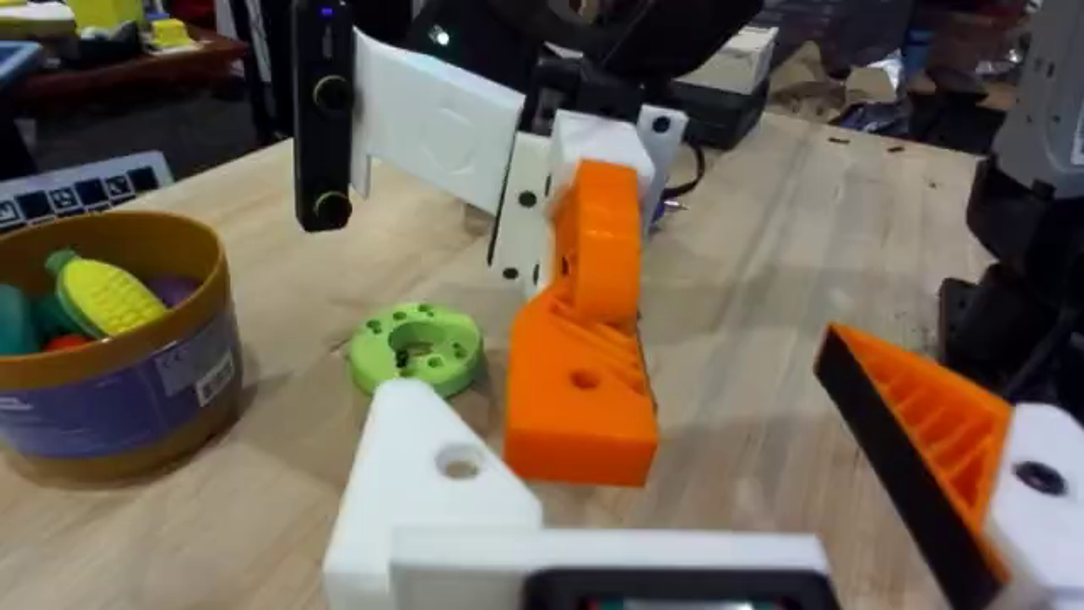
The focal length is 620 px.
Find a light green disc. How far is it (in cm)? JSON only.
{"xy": [415, 346], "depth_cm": 43.2}
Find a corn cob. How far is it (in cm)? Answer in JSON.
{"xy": [102, 292], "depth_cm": 31.9}
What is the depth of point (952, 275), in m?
0.561
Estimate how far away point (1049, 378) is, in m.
0.404
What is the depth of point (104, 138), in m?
2.916
